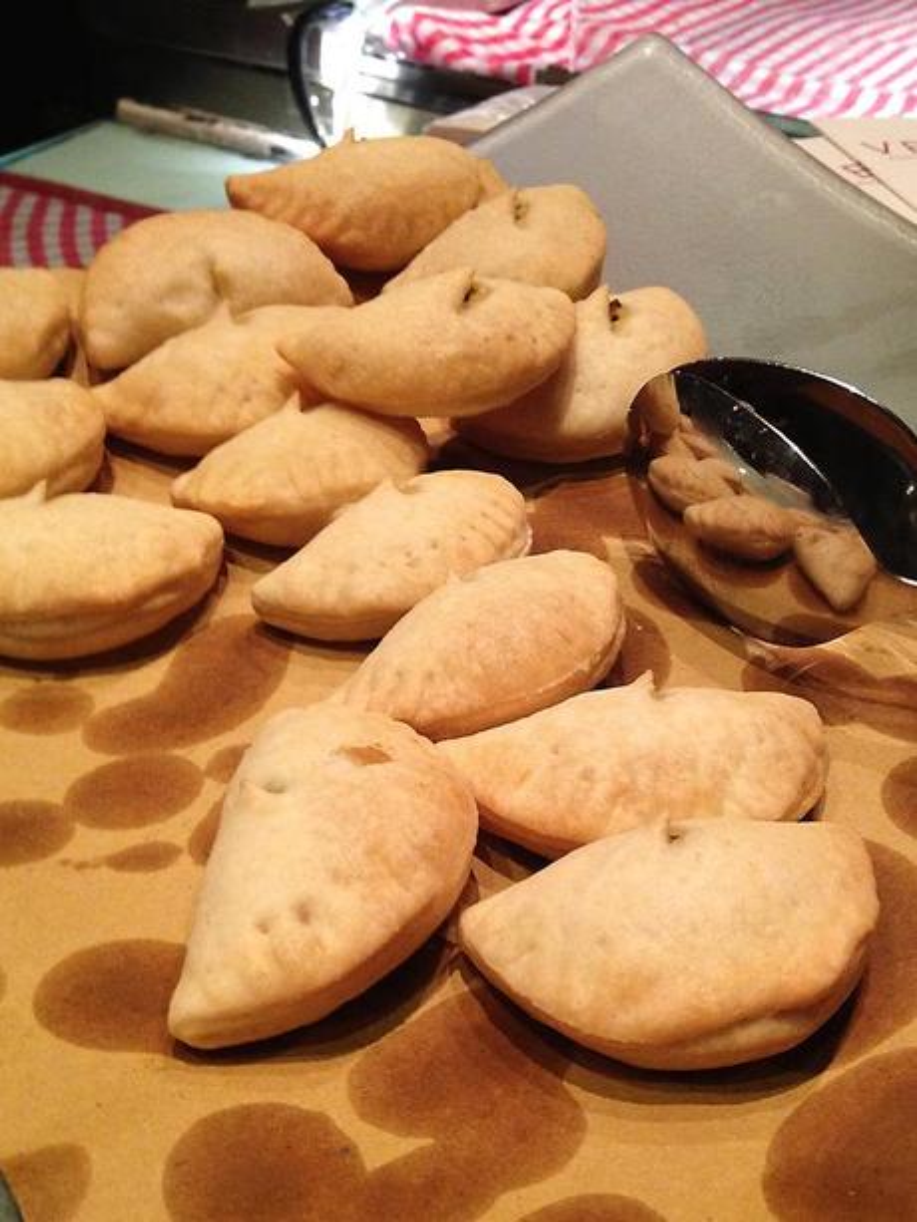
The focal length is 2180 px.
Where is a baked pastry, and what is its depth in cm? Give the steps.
Location: (686, 939)
Opposite edges: (475, 959), (878, 912)
Size in the image = sqrt((878 - 475)^2 + (959 - 912)^2) = 406 px
Actual size: about 8.7 cm
Distance from the camera = focal length * actual size / size in the image = 2180 * 8.7 / 406 = 46.7 cm
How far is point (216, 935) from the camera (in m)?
0.474
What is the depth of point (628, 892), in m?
0.472
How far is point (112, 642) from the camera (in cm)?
56.0
